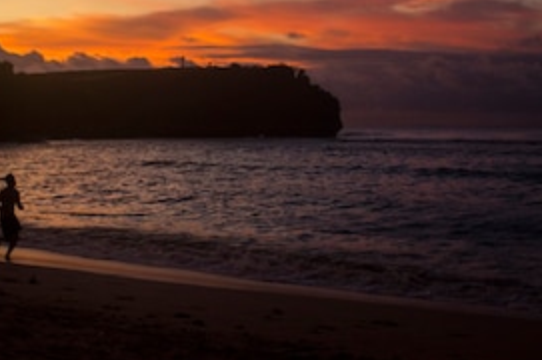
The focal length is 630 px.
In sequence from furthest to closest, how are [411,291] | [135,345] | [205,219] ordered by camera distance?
[205,219]
[411,291]
[135,345]

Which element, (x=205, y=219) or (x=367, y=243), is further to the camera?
(x=205, y=219)

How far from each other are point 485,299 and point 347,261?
439cm

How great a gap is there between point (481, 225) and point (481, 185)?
16806mm

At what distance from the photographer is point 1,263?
1572 centimetres

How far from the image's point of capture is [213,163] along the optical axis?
73.4 metres

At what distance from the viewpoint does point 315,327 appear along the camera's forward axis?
11739 mm

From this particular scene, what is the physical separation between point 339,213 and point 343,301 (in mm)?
16103

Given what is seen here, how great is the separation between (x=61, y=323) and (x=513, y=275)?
1319cm

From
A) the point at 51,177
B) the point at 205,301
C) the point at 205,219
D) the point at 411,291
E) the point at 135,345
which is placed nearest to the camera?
the point at 135,345

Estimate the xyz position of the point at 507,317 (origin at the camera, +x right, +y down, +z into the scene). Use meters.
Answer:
(4.63, 2.71, 13.99)

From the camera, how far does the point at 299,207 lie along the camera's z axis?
32508mm

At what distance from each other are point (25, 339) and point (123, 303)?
3649 mm

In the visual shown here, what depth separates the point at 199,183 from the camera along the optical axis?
46.6 m

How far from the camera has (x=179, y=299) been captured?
13.2 m

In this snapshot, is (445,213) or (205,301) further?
(445,213)

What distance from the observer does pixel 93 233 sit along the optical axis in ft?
75.1

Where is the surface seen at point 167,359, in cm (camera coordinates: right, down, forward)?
(-142, 243, 869)

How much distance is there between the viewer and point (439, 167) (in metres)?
60.1

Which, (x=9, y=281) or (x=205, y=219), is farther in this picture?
(x=205, y=219)

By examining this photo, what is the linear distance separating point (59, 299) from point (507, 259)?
47.5 feet

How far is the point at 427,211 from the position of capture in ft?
101

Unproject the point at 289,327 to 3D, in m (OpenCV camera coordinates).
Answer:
(0.27, 2.57, 11.57)
